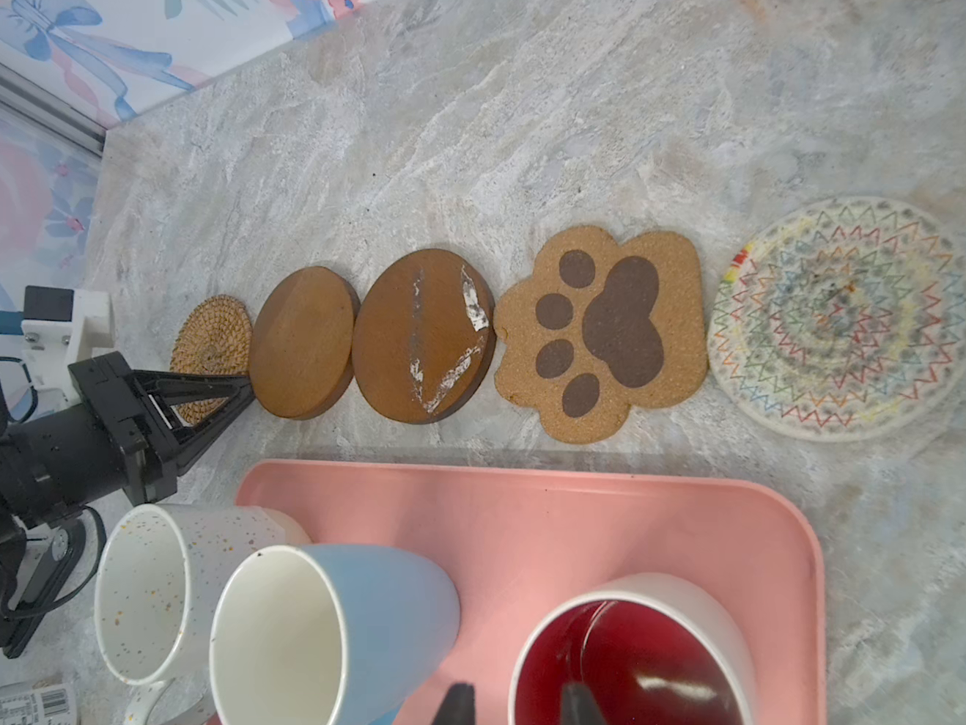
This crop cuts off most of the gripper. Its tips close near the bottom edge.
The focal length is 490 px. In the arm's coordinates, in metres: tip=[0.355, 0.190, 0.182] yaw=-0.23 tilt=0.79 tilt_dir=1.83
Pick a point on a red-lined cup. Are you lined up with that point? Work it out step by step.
Red-lined cup: at (657, 676)
Going straight down, the gripper lands at: (671, 611)
Gap right in the image ≈ -0.006 m
Gap up in the image ≈ -0.027 m
Image right, in the arm's axes = (cos(yaw), sin(yaw)) = (cos(-0.23), sin(-0.23)) = (0.974, -0.228)
Image up, in the arm's axes = (-sin(yaw), cos(yaw)) = (0.228, 0.974)
Move = gap right * image right + gap up * image up = -0.006 * (0.974, -0.228) + (-0.027) * (0.228, 0.974) = (-0.012, -0.025) m
New position = tip + move = (0.355, 0.190) + (-0.012, -0.025) = (0.343, 0.165) m
Length of the move = sqrt((-0.012)^2 + (-0.025)^2) = 0.028 m
Lined up (within 0.02 m)? 0.028 >= 0.02, so no
